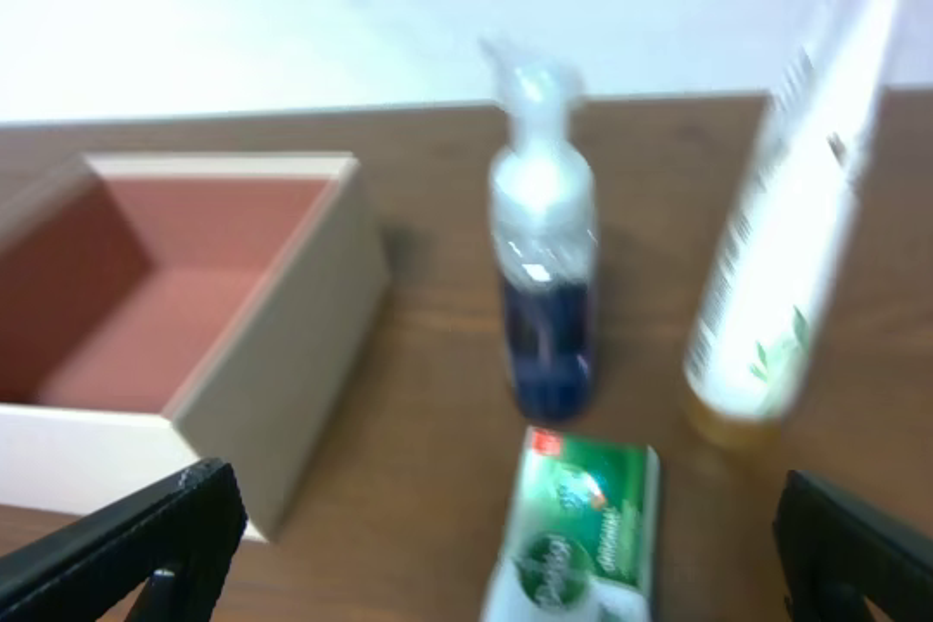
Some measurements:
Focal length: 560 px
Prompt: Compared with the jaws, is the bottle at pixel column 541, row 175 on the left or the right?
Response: right

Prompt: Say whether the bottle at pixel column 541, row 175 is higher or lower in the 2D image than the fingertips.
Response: higher

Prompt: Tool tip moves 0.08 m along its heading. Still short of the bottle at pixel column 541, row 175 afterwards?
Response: yes

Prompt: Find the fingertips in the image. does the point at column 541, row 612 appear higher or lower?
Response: lower

